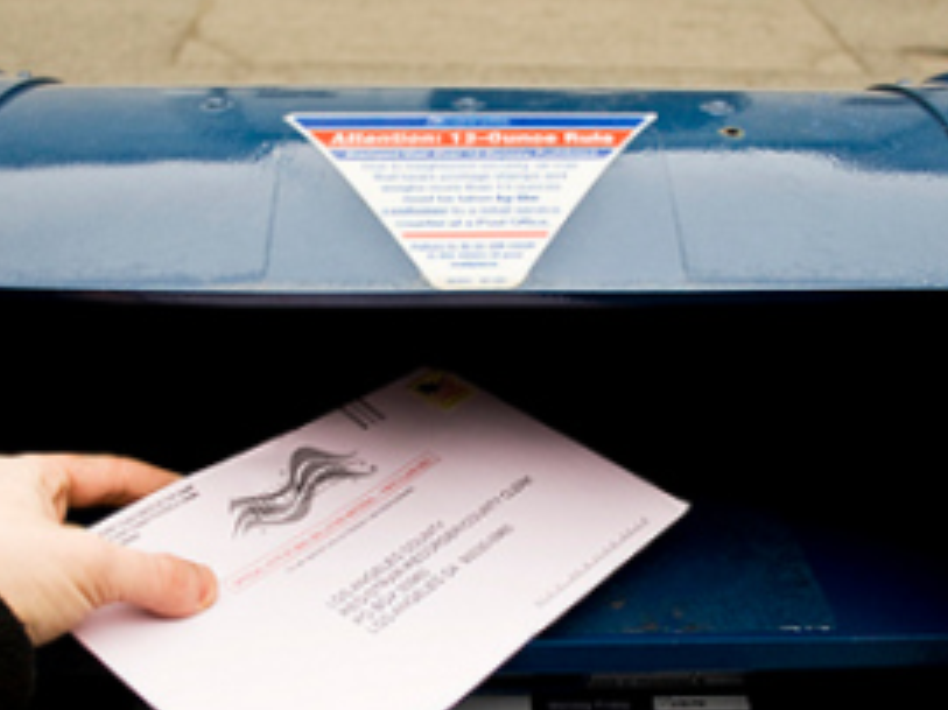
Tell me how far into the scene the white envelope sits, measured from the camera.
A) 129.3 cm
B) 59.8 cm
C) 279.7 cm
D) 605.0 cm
B)
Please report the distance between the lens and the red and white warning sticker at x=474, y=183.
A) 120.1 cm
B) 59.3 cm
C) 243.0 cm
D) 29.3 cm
B)
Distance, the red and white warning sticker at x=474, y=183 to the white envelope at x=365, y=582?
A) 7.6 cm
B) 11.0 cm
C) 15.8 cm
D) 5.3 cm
C)
